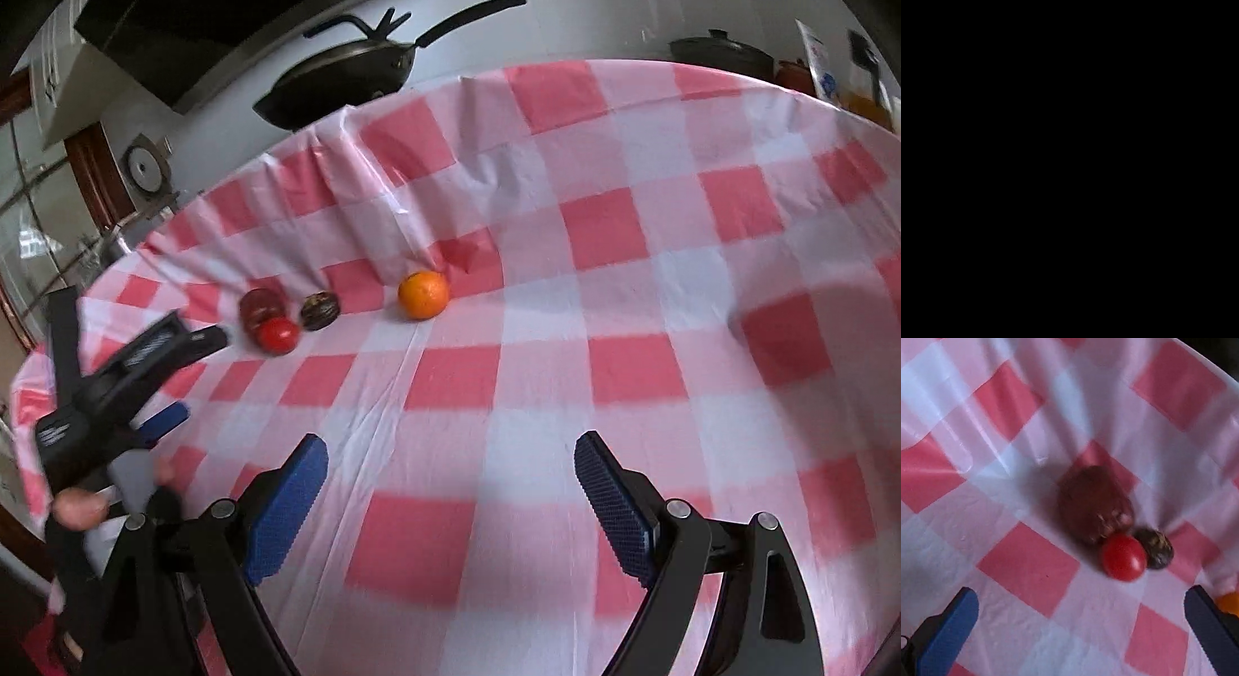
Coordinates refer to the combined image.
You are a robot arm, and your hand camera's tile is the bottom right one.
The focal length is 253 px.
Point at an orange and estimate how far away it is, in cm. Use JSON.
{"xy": [1233, 605], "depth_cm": 20.4}
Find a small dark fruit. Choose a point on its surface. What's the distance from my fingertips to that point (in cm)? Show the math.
Where the fingertips would meet: pixel (1082, 584), depth ~ 13.1 cm
Small dark fruit: pixel (1155, 547), depth ~ 21.0 cm
Forward = object depth - fingertip depth = 21.0 - 13.1 = 7.9 cm
Right of the fingertips ~ 6.2 cm
Down from the fingertips ~ -1.0 cm
Straight-line distance = sqrt(forward**2 + right**2 + down**2) = sqrt(7.9**2 + 6.2**2 + (-1.0)**2) = 10.1 cm
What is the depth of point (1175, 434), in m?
0.182
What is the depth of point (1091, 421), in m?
0.201
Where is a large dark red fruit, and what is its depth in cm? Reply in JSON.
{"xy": [1093, 504], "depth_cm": 17.7}
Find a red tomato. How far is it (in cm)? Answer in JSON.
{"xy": [1123, 557], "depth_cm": 17.5}
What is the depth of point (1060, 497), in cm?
20.0
